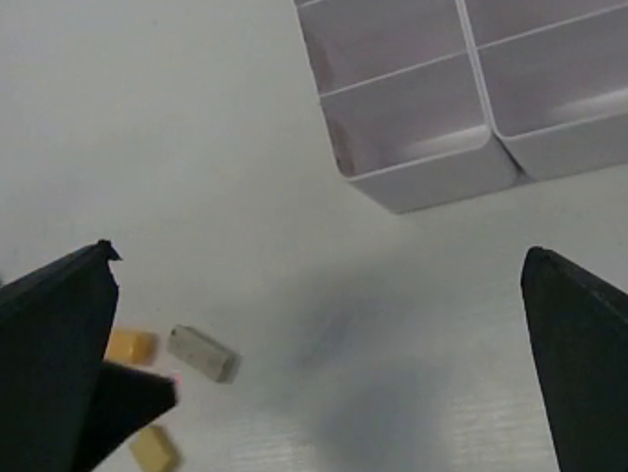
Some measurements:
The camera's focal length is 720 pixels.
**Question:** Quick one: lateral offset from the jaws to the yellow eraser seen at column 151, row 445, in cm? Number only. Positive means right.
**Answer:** -12.5

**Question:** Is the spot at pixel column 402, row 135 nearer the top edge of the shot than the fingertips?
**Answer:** yes

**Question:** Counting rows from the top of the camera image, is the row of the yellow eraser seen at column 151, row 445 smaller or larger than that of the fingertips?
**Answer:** larger

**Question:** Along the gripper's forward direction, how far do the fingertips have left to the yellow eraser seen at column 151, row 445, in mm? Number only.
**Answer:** 89

